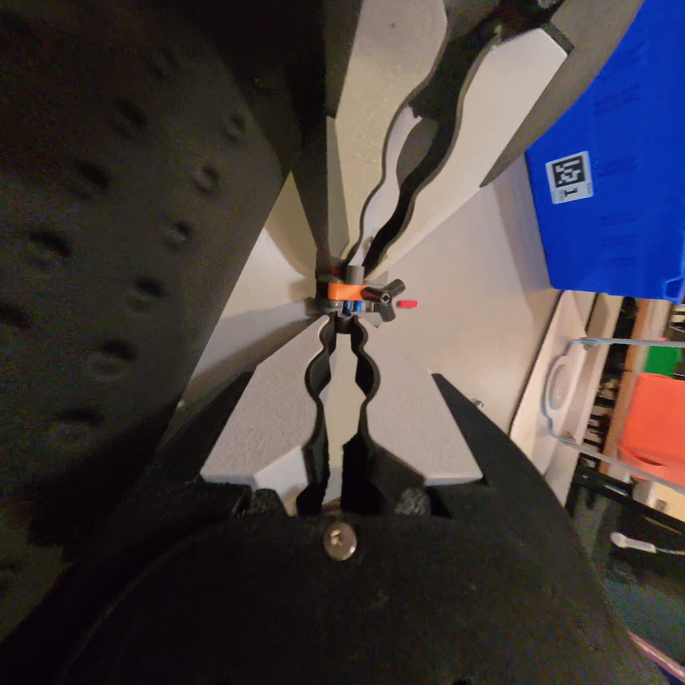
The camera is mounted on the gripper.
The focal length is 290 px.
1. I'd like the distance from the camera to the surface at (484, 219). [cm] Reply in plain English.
From where the picture was taken, the surface at (484, 219) is about 23.8 cm away.
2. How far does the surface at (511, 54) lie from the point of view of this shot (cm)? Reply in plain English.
The estimated depth of the surface at (511, 54) from the camera is 8.7 cm.
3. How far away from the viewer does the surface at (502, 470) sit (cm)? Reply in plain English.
The surface at (502, 470) is at a depth of 6.5 cm.
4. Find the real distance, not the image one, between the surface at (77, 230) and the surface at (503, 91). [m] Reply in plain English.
Between the surface at (77, 230) and the surface at (503, 91), the distance is 0.136 m.
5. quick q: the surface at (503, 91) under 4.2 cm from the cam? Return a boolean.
false
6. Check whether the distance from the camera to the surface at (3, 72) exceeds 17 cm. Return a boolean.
false
